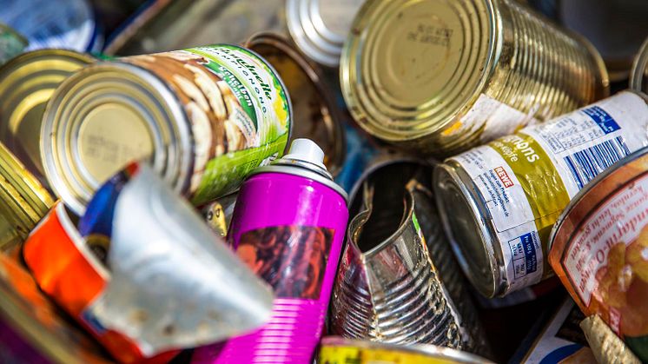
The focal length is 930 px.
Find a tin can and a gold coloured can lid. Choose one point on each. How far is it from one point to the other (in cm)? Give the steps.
Tin can: pixel (166, 121), depth ~ 43.4 cm
Gold coloured can lid: pixel (112, 131), depth ~ 45.0 cm
Offset in the image plane ~ 2.9 cm
Depth offset = 45.0 - 43.4 = 1.6 cm
Total distance = sqrt(offset in the image plane**2 + depth offset**2) = sqrt(2.9**2 + 1.6**2) = 3.3 cm
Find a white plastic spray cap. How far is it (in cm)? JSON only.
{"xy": [307, 152], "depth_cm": 50.5}
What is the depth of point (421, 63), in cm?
58.2
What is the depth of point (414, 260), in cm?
49.7
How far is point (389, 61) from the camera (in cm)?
60.0
